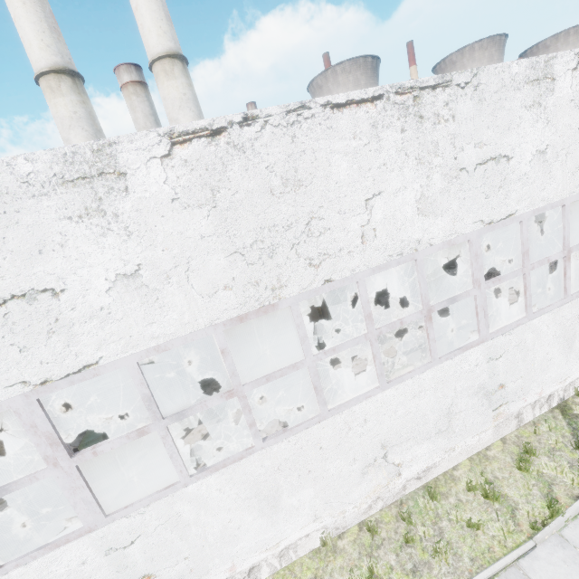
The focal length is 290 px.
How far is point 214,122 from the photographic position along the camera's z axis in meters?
4.00

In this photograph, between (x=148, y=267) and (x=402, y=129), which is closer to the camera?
(x=148, y=267)

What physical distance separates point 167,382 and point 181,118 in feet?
60.4

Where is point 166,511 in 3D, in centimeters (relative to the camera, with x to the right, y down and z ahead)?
(-203, 367, 479)

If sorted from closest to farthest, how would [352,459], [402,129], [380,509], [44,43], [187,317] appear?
1. [187,317]
2. [402,129]
3. [352,459]
4. [380,509]
5. [44,43]

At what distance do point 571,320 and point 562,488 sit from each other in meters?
3.77

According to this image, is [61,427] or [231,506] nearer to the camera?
[231,506]

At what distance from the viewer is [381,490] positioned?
20.2ft

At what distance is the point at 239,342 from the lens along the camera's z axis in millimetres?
16969

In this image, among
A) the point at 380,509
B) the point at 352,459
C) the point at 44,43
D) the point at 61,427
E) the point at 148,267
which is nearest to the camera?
the point at 148,267

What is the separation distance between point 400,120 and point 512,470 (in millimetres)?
7529

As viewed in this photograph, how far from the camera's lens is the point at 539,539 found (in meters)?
4.98

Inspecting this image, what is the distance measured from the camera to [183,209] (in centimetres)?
407

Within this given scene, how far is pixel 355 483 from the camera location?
5922 millimetres

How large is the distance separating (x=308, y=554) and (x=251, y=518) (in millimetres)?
1647

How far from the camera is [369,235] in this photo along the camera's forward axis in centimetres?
503

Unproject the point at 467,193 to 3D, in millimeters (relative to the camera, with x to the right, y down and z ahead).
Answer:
(3377, -1830, 5500)

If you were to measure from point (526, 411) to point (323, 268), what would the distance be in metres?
6.73

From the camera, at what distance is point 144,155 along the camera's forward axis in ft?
12.5

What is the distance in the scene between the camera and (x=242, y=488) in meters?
5.14

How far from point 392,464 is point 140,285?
6054 mm

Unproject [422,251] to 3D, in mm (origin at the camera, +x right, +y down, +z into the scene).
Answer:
(2500, -725, 5461)

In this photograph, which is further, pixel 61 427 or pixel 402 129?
pixel 61 427
